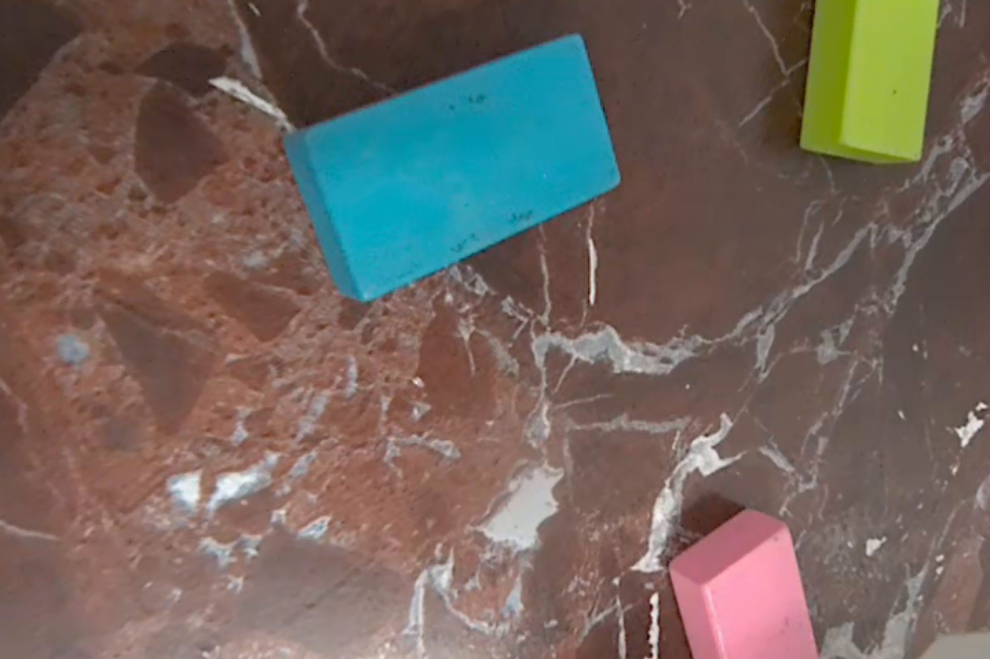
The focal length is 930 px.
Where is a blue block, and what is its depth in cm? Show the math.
Location: (481, 154)
Edge pixels: (313, 222), (605, 119)
Span in pixels = sqrt((605 - 313)^2 + (222 - 119)^2) = 310 px
True span ≈ 6.2 cm
Distance = focal length * true span / span in pixels = 930 * 6.2 / 310 = 18.6 cm
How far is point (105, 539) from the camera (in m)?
0.162
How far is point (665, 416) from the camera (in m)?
0.224
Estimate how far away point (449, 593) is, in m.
0.199
